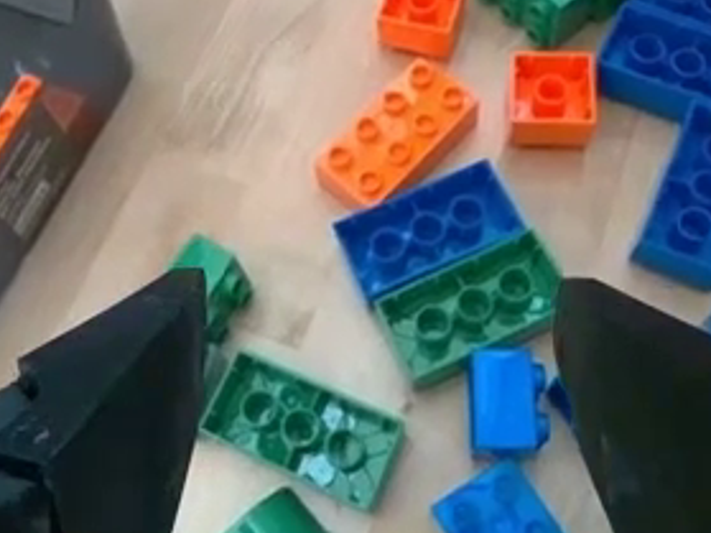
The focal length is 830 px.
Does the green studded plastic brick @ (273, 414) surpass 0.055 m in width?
No
